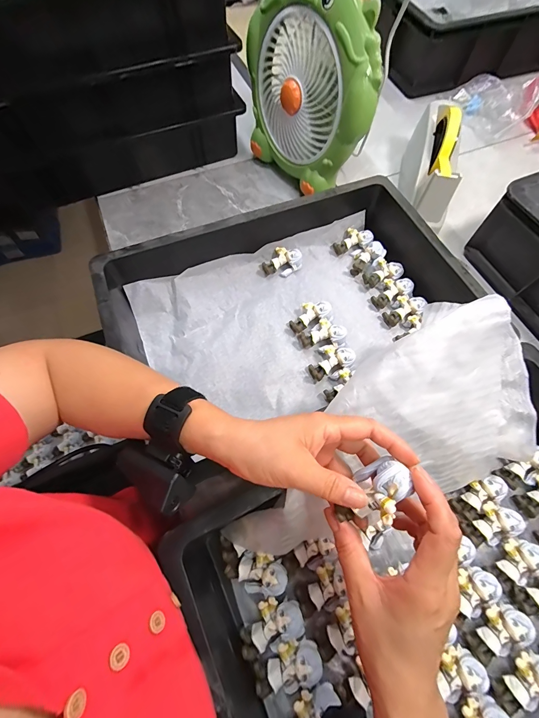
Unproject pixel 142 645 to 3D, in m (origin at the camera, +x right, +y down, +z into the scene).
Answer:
(-0.078, 0.177, 0.187)

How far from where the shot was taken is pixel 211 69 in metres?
0.462

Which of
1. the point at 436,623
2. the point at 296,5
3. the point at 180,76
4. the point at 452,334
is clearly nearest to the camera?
the point at 436,623

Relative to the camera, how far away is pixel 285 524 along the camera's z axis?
31.9cm

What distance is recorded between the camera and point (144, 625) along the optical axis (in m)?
0.194

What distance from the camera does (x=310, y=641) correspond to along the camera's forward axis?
0.997 feet

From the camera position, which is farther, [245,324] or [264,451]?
[245,324]

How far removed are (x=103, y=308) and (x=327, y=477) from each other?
0.309 m

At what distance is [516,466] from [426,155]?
478 mm

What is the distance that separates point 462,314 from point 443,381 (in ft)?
0.200

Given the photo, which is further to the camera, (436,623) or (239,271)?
(239,271)

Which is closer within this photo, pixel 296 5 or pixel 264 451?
pixel 264 451

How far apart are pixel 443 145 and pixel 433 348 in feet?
1.319

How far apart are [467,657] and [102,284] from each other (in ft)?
1.813

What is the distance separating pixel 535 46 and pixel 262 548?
1081 mm

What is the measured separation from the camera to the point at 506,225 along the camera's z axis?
1.432 feet

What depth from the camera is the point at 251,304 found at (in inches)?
17.81

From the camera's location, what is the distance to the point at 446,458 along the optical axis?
1.007 feet

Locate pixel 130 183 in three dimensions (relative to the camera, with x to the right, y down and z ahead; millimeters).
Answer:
(-277, -350, 608)

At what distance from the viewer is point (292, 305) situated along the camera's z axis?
0.457 metres

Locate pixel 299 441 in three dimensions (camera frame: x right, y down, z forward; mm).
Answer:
(22, 59, 218)

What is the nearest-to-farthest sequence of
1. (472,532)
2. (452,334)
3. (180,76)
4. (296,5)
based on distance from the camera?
(452,334) → (472,532) → (296,5) → (180,76)

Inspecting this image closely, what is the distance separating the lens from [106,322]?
0.352 m
